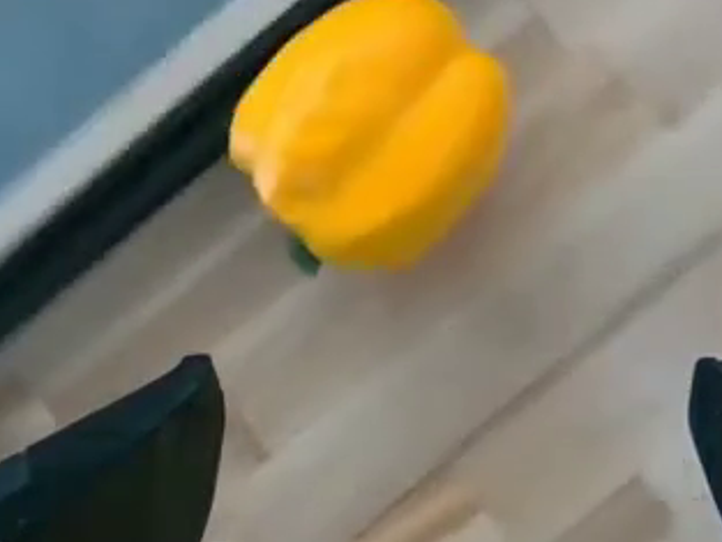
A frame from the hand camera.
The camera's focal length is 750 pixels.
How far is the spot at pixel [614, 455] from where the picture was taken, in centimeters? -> 27.1 centimeters
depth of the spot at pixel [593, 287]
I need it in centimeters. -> 27.1 centimeters
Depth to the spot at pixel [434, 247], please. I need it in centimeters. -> 27.8 centimeters
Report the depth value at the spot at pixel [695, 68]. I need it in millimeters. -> 266 millimeters
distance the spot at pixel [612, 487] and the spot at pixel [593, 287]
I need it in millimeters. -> 74 millimeters
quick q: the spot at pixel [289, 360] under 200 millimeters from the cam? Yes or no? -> no
